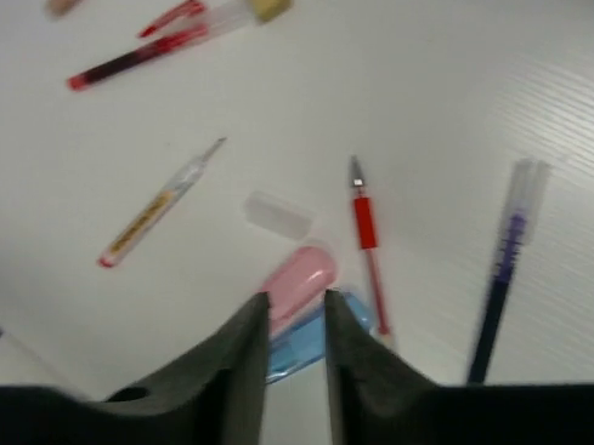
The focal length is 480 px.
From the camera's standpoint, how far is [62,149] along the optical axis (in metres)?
0.355

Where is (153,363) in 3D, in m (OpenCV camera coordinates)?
(-0.098, 0.096, 0.326)

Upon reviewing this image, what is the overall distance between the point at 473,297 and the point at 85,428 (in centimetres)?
24.6

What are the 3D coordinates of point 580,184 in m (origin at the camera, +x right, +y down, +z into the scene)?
(0.145, -0.019, 0.241)

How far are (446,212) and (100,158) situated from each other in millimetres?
238

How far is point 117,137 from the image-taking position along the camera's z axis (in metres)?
0.338

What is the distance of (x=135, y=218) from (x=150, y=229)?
0.046 feet

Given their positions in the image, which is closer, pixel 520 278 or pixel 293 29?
pixel 520 278

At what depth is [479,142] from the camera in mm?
258

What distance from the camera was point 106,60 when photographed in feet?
1.122

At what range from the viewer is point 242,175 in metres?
0.305

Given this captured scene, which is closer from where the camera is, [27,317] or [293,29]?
[293,29]

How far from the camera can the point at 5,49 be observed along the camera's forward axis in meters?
0.374

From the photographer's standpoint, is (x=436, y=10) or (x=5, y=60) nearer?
(x=436, y=10)

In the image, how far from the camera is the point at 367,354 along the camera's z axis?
0.094 m

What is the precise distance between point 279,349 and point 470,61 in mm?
197

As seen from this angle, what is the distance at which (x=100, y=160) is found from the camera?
343mm
